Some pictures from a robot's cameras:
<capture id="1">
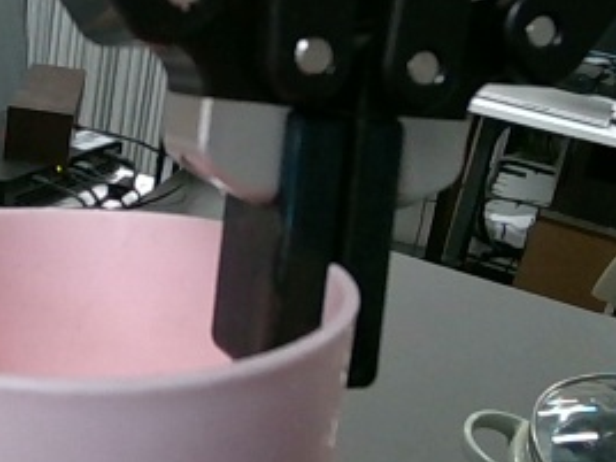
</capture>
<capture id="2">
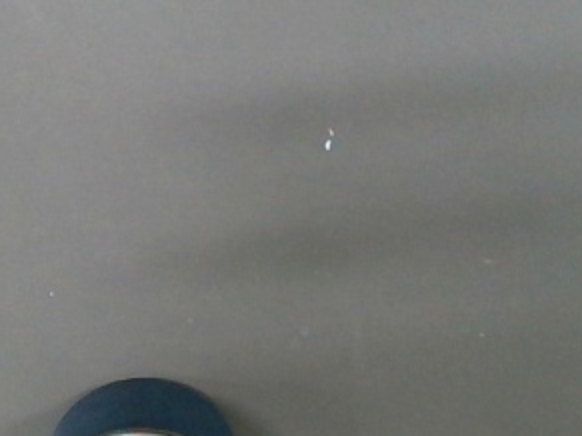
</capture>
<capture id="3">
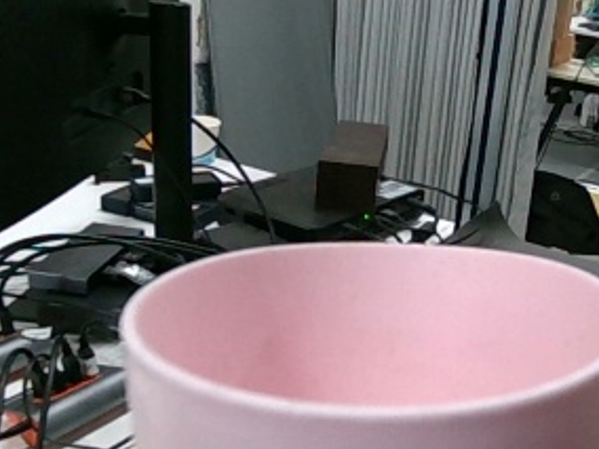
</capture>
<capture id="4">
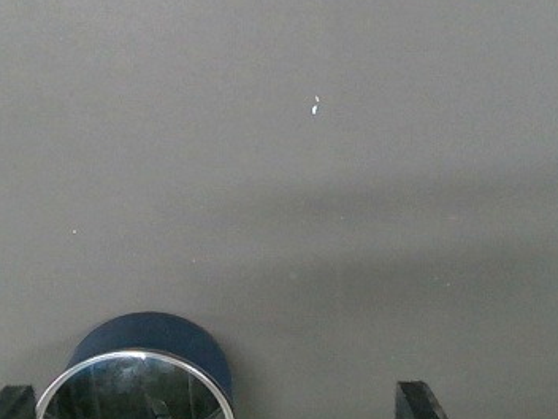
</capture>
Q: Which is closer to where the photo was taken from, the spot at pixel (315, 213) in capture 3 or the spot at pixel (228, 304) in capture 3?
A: The spot at pixel (228, 304) in capture 3
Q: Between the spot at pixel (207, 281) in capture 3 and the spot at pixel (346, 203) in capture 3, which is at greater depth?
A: The spot at pixel (346, 203) in capture 3
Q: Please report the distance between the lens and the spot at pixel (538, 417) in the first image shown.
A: Around 58.5 cm
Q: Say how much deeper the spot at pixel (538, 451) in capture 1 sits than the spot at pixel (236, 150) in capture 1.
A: Around 43.3 cm
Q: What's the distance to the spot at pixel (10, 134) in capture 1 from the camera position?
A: Around 105.2 cm
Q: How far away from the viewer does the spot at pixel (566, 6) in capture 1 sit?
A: Around 13.7 cm
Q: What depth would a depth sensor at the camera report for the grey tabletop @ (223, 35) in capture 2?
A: Around 54.1 cm
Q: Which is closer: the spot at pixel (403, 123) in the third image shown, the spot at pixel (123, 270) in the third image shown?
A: The spot at pixel (123, 270) in the third image shown
